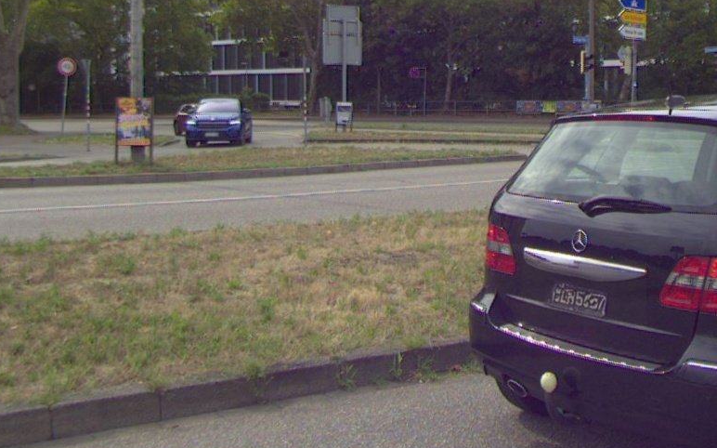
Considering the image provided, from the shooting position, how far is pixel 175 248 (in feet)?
23.7

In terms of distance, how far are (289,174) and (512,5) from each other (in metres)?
38.7

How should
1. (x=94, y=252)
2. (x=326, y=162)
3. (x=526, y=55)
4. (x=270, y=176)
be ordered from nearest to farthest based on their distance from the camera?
(x=94, y=252) < (x=270, y=176) < (x=326, y=162) < (x=526, y=55)

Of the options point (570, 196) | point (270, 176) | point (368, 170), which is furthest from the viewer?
point (368, 170)

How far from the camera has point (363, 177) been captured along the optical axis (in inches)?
604

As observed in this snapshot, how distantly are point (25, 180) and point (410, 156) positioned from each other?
8.10 metres

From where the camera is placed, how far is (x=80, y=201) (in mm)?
11607

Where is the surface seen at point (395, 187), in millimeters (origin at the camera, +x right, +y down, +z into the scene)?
(557, -512, 13337)

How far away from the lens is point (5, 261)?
21.8 feet

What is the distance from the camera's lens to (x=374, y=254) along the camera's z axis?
7.51 m

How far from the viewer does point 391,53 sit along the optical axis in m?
57.8

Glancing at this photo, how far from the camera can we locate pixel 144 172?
53.4 ft

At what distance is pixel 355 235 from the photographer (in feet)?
26.3

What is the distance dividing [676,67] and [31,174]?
39134 millimetres

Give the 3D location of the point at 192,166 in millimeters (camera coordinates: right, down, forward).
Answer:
(-2934, -1008, 16809)

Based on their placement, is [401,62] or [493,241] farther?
[401,62]

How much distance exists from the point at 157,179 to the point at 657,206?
40.2 ft

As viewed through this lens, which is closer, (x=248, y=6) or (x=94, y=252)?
(x=94, y=252)

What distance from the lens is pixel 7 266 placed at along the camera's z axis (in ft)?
21.1

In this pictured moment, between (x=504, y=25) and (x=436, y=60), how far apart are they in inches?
217

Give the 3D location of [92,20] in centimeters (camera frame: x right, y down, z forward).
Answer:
(-2075, -1539, 7326)

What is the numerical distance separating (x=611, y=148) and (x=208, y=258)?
3419mm

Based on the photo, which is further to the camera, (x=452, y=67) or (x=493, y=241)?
(x=452, y=67)
